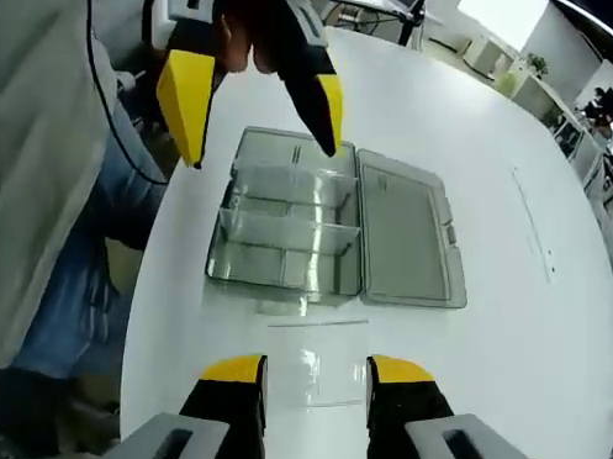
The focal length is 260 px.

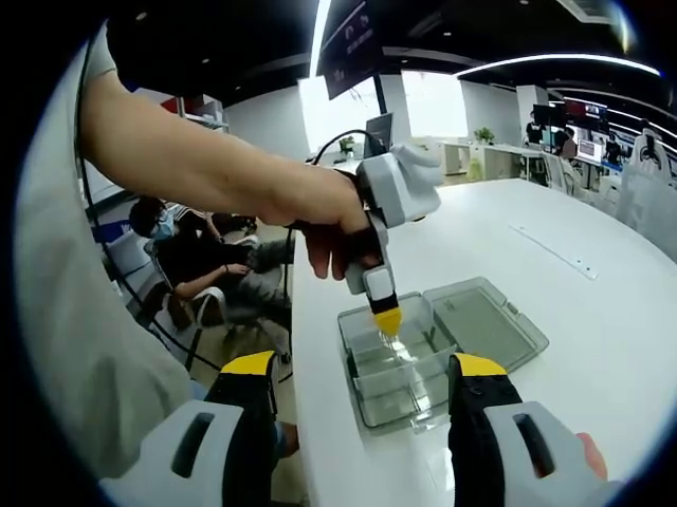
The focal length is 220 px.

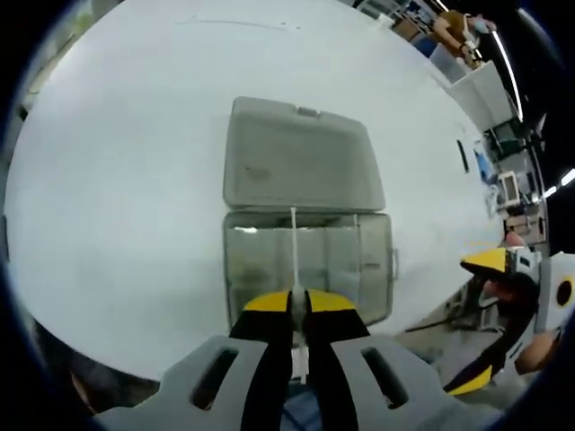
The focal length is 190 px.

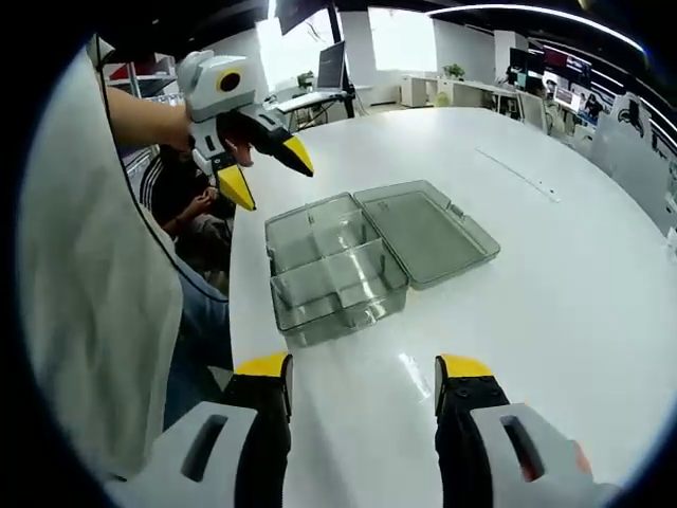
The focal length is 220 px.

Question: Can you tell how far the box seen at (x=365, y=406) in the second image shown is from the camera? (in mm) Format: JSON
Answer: {"answer_mm": 207}

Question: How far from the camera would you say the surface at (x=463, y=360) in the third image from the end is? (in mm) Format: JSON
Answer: {"answer_mm": 91}

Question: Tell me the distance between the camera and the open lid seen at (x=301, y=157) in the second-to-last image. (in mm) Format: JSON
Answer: {"answer_mm": 195}

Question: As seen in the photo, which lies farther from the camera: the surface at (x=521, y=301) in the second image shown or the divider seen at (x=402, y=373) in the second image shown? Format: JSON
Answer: {"answer": "surface at (x=521, y=301) in the second image shown"}

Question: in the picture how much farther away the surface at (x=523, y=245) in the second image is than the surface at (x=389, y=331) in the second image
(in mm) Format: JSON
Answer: {"answer_mm": 190}

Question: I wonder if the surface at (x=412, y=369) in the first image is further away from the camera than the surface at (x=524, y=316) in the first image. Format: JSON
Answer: {"answer": false}

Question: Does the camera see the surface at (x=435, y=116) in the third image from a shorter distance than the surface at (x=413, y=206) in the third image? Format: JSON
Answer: {"answer": false}

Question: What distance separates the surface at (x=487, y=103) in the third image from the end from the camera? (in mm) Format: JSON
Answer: {"answer_mm": 3740}

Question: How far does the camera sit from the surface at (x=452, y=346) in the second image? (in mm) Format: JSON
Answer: {"answer_mm": 225}

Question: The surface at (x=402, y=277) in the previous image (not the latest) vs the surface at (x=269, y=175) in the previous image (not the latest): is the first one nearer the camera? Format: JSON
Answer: {"answer": false}

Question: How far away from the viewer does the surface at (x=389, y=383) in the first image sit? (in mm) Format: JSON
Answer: {"answer_mm": 80}

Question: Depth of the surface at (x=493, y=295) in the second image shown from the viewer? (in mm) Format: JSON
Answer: {"answer_mm": 289}

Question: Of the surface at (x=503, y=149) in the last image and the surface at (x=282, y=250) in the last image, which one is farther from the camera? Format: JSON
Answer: {"answer": "surface at (x=503, y=149) in the last image"}

